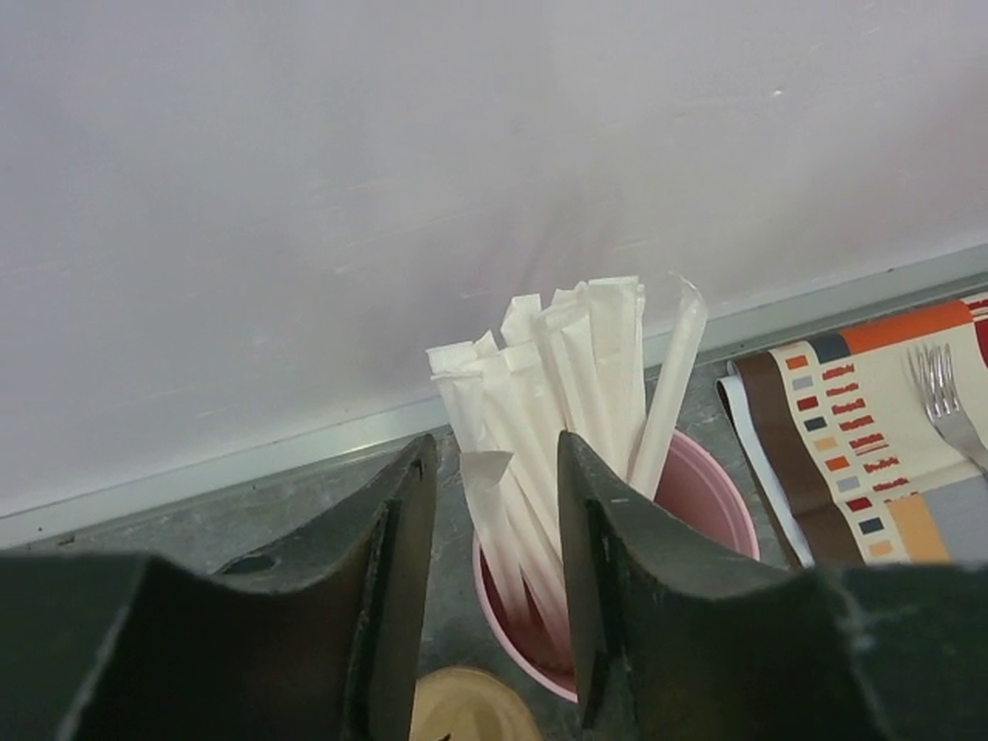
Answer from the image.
so is the pink tin at <698, 491> left of the tool tip or what -> No.
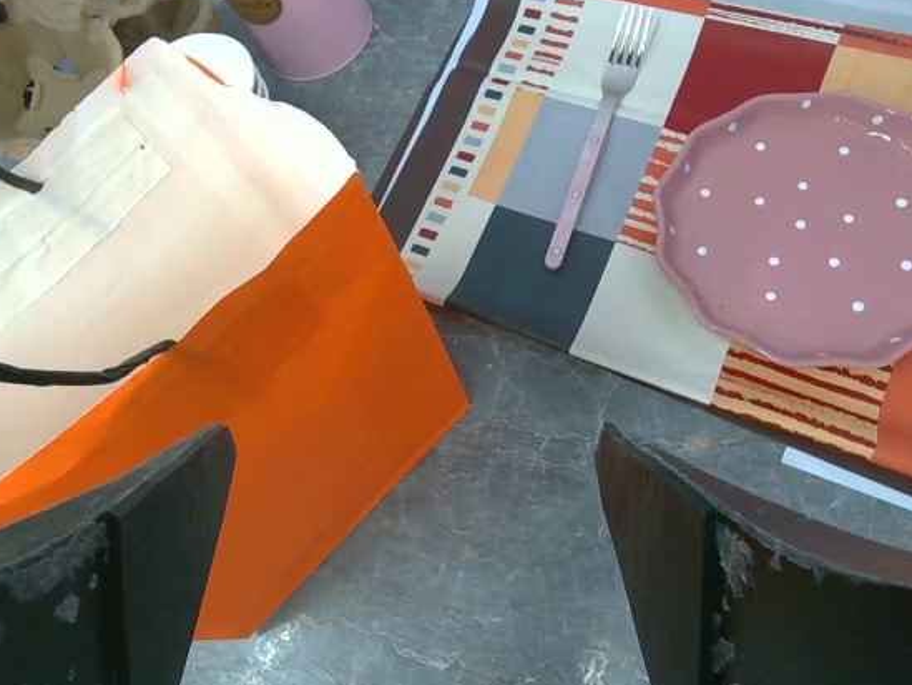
so is the orange bag at <309, 384> left of the tool tip or what -> Yes.
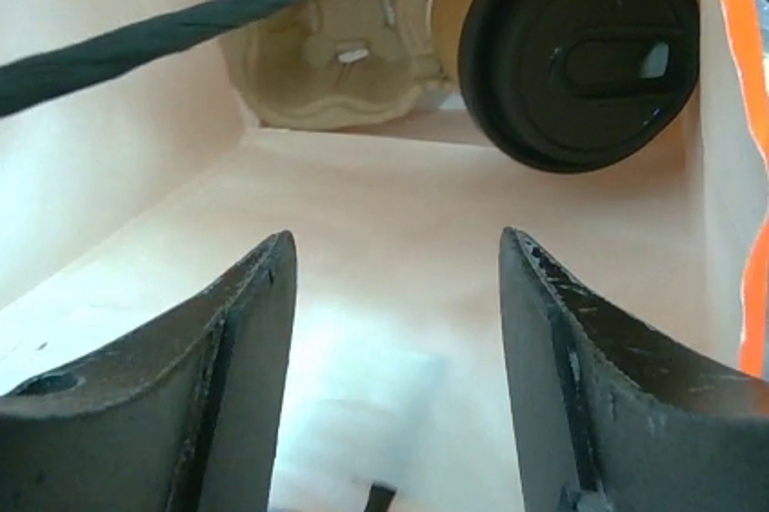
so is the cardboard cup carrier at <331, 53> left of the tool tip or what -> Yes.
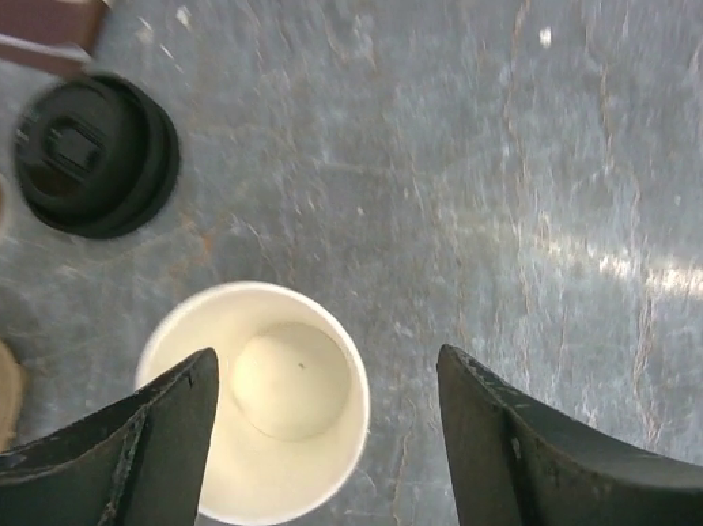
so is the round black lid at <95, 156> left of the tool tip or what -> Yes.
